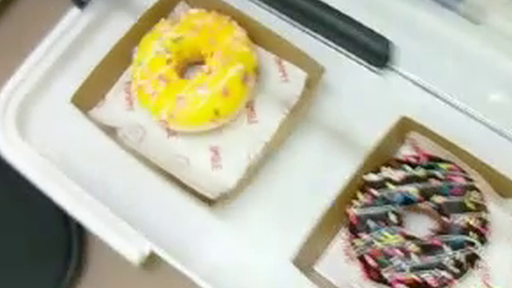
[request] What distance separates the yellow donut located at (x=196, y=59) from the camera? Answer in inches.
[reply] About 18.0 inches from the camera.
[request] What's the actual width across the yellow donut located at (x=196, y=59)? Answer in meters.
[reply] 0.087 meters or so.
